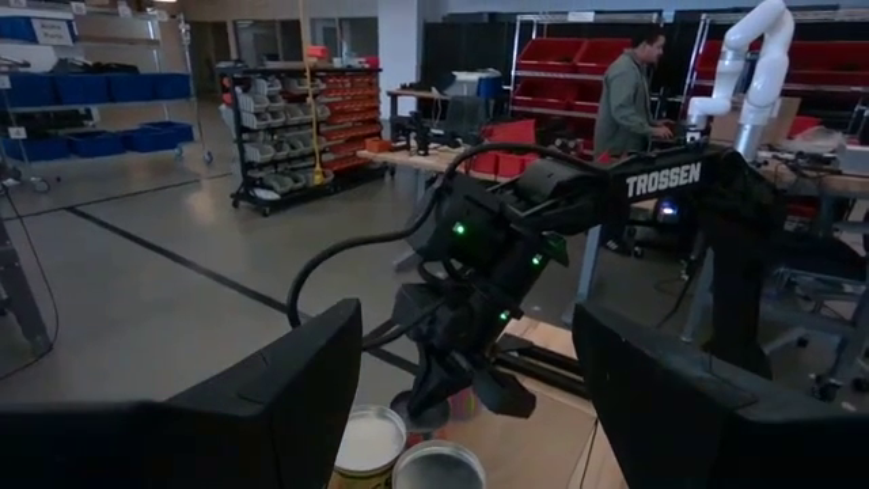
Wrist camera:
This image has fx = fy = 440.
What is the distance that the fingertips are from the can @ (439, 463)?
260 millimetres
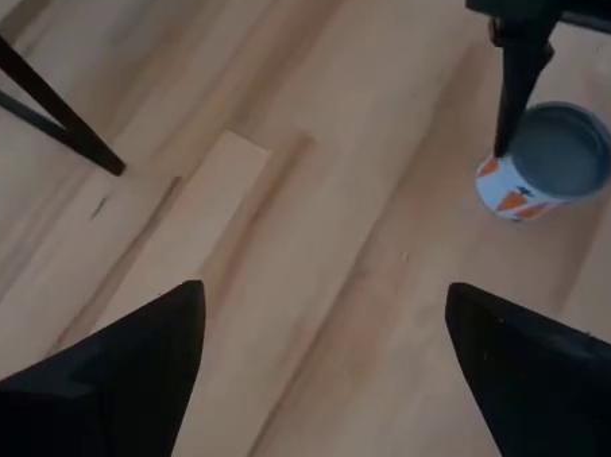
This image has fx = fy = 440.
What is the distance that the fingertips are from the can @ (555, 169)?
226 millimetres
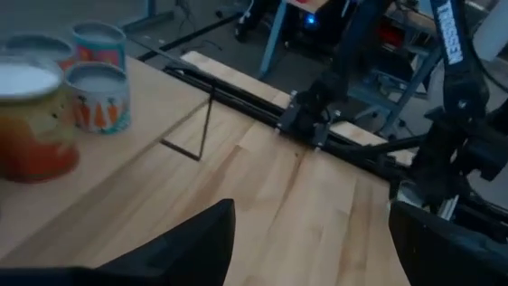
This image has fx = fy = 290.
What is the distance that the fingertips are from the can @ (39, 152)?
278 millimetres
